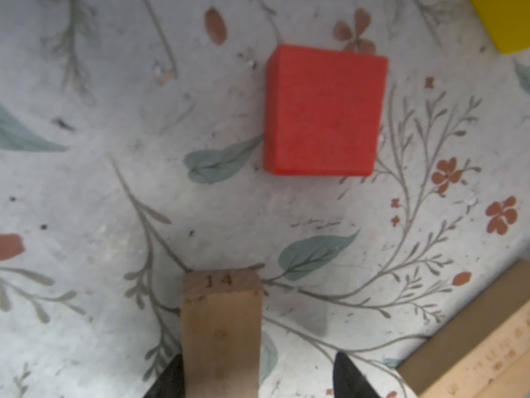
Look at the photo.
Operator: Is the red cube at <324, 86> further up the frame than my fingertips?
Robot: Yes.
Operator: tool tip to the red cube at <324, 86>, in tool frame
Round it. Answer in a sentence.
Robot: The fingertips will meet the red cube at <324, 86> after a gripper-frame move of 2 cm to the right, 9 cm up and 1 cm forward.
